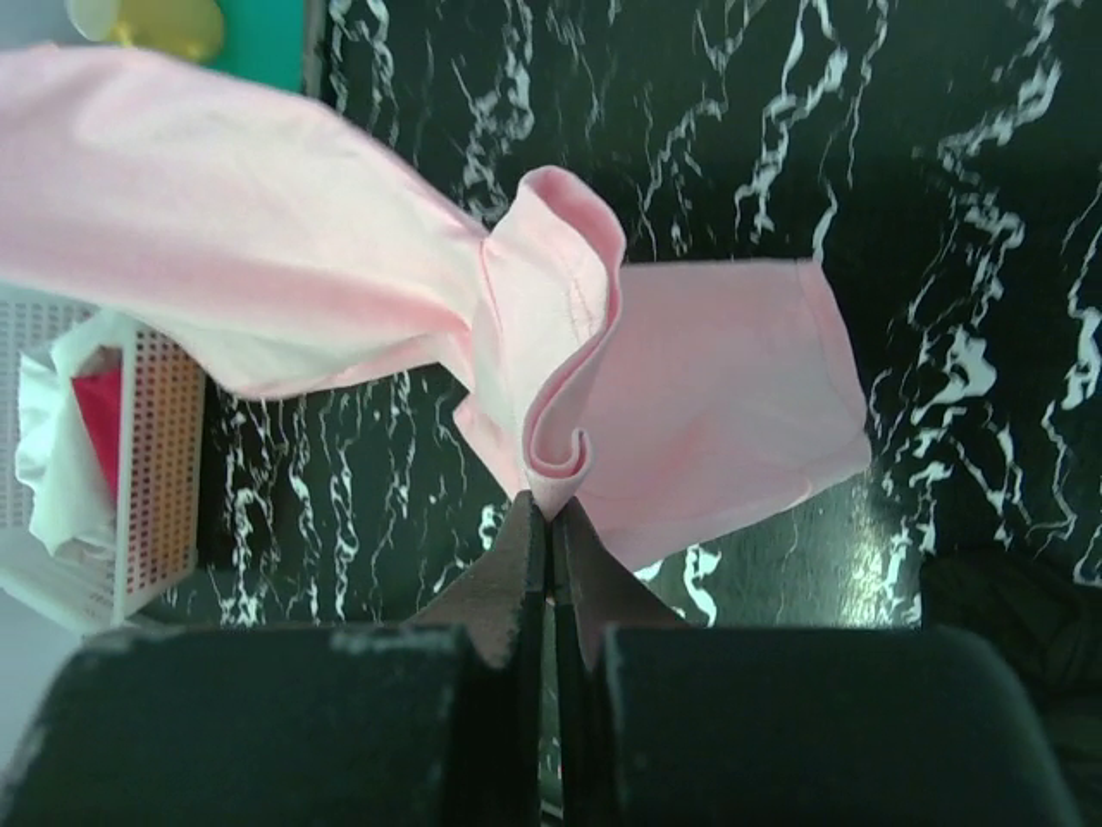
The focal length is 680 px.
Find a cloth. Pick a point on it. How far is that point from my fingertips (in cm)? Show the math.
Where the fingertips would meet: pixel (549, 509), depth ≈ 14.9 cm
Cloth: pixel (59, 469), depth ≈ 59.3 cm
Ahead = object depth − fingertip depth = 59.3 − 14.9 = 44.4 cm
Right of the fingertips ≈ -44.2 cm
Down from the fingertips ≈ 2.4 cm
Total distance = √(ahead² + right² + down²) = √(44.4² + (-44.2)² + 2.4²) = 62.7 cm
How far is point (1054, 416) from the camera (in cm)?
36.3
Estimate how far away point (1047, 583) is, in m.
0.35
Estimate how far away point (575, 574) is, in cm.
9.7
